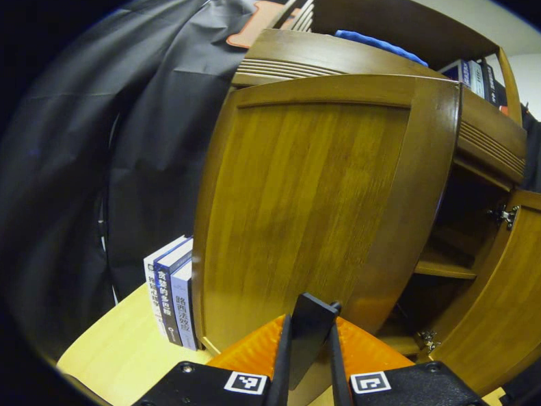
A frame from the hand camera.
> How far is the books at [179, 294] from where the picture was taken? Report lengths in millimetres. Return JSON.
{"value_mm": 354}
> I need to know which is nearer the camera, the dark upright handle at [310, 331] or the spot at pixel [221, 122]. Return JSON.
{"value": "dark upright handle at [310, 331]"}
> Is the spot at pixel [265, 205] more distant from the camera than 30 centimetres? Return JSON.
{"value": false}
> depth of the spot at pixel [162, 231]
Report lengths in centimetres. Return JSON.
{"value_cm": 66.1}
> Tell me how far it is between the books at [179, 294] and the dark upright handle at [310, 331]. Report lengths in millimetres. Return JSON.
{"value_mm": 328}
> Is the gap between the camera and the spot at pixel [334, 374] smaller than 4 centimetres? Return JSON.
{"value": false}
